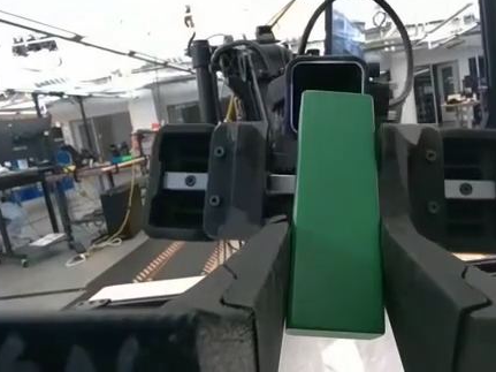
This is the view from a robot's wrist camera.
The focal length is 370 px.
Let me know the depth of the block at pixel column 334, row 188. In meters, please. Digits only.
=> 0.107
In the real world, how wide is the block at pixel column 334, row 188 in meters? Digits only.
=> 0.024
